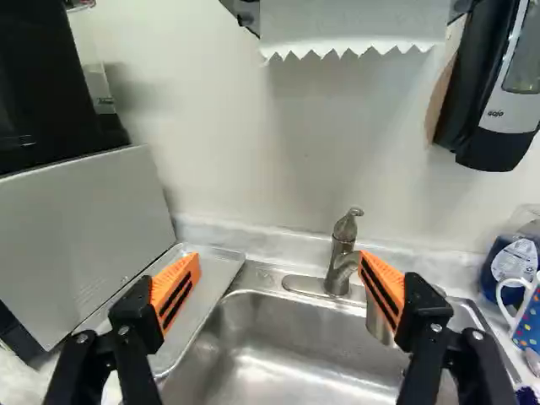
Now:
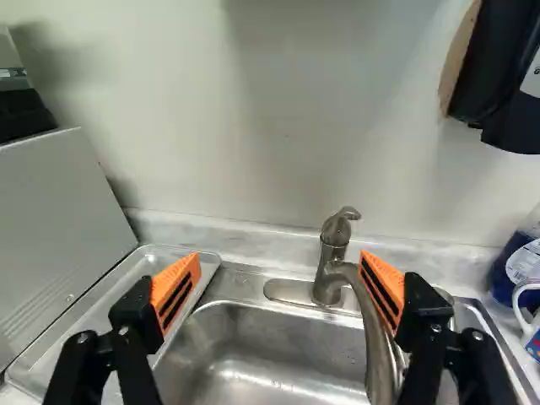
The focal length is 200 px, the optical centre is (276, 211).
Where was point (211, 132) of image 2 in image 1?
[247, 151]
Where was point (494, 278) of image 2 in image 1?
[484, 281]
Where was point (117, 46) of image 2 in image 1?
[183, 86]
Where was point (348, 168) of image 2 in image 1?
[355, 182]
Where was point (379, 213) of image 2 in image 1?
[382, 221]
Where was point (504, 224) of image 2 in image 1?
[488, 230]
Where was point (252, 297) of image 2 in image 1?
[272, 288]
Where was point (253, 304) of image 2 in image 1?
[273, 293]
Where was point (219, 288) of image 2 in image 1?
[244, 280]
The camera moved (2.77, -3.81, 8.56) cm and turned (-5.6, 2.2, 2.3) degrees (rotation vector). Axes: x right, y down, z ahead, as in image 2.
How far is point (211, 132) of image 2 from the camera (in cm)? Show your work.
Same point in image 1: (247, 151)
Lens distortion: small
Without the rotation = (247, 151) rotated by (5.6, -2.2, -2.3) degrees = (235, 130)
Shift in x = 235 - 211 = 24 px
Pixels from centre = 235 - 276 = -41 px
Depth = (focal length · move right - pixels from centre · move ahead) / shift = (200 · 2.77 - (-41) · 8.56) / 24 = (554 - (-350.96)) / 24 = 904.96 / 24 = 37.7 cm
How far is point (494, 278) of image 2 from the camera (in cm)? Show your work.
Same point in image 1: (484, 281)
Lens distortion: too large to triangulate
Depth ≈ 36.3 cm
